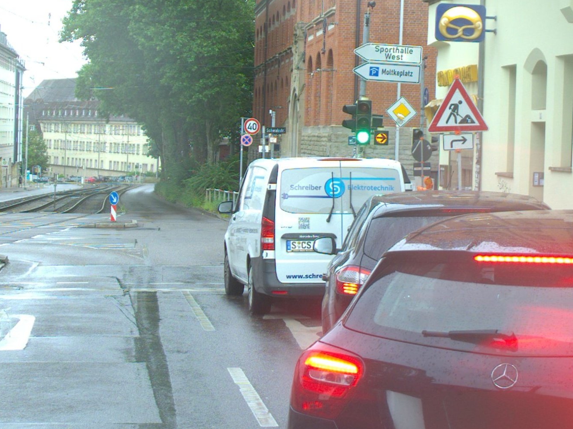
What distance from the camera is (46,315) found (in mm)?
17028

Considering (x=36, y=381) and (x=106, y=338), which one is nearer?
(x=36, y=381)

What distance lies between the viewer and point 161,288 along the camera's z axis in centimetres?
2115

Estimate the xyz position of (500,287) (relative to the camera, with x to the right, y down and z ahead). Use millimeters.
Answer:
(654, 223, 4531)

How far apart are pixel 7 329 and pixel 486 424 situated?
11430mm

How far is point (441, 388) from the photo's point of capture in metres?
4.45

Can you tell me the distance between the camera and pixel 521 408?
14.3ft

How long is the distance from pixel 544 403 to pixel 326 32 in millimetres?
57875

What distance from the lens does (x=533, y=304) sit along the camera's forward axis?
14.5ft

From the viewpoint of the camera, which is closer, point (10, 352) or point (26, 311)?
point (10, 352)

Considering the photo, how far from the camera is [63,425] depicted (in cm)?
925

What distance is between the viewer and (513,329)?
14.3 feet

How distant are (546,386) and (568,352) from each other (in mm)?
122

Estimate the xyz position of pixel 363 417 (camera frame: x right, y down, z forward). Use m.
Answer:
(0.23, 0.61, 4.50)

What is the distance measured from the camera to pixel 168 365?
12.4 meters

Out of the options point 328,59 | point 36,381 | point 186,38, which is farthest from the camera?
point 186,38

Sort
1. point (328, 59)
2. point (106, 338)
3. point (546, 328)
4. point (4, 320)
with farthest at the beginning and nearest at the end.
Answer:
1. point (328, 59)
2. point (4, 320)
3. point (106, 338)
4. point (546, 328)

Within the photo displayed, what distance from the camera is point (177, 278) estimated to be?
932 inches

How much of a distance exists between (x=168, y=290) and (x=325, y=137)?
38.7m

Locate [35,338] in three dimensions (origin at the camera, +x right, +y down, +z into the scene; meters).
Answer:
(-2.49, 1.23, 14.54)

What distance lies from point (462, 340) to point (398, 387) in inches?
9.8

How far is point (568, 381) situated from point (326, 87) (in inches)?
2217

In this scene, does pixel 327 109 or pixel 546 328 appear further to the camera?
pixel 327 109
